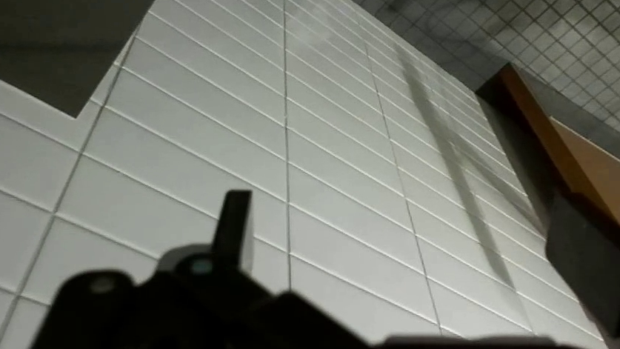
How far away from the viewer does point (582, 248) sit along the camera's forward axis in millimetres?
144

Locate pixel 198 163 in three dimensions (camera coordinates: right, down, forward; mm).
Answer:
(-121, -12, 585)

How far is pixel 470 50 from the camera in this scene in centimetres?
160.5

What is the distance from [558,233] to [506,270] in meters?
0.851

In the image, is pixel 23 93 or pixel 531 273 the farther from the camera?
pixel 531 273

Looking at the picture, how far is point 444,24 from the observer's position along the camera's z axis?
5.068 ft

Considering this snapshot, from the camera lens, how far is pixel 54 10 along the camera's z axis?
1.390 feet

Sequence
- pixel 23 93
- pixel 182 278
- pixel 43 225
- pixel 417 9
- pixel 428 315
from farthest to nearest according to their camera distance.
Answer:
pixel 417 9 → pixel 428 315 → pixel 23 93 → pixel 43 225 → pixel 182 278

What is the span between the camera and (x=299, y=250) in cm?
60.5

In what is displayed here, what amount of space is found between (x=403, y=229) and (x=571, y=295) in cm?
49.5

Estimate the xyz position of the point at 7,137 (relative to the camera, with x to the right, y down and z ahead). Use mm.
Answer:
(-249, -31, 442)

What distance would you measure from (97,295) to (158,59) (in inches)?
23.78

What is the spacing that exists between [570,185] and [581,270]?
49.14 inches

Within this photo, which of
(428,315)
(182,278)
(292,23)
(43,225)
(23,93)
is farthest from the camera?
(292,23)

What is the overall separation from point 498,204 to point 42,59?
964 mm

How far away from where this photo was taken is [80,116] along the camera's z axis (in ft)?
1.672

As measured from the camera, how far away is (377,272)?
2.233 feet

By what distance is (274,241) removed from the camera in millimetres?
589

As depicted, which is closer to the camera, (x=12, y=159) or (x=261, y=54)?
(x=12, y=159)

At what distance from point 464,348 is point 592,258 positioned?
64 millimetres

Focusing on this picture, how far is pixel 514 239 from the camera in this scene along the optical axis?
3.548 feet

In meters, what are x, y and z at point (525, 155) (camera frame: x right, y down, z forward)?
(0.628, -0.055, 1.592)

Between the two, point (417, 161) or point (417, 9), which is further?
point (417, 9)
